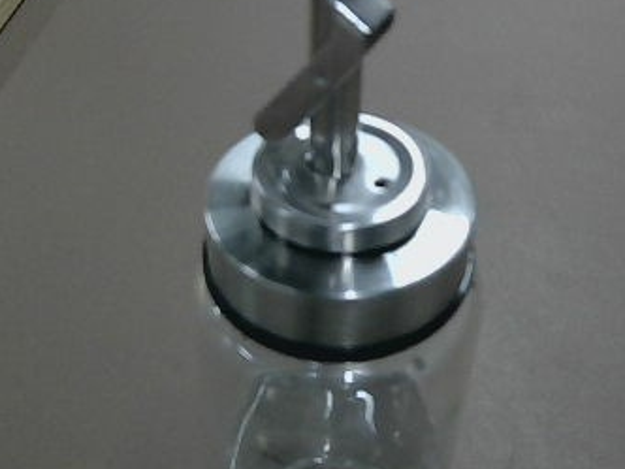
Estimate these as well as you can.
**Question:** The bottle at [336, 326] to the spot at [281, 436], how far? Tell me briefly.
**Answer:** Roughly 1.4 in in a straight line.

**Question:** what depth is the spot at [503, 68] at
Tell me briefly.
**Answer:** Around 18.4 in.

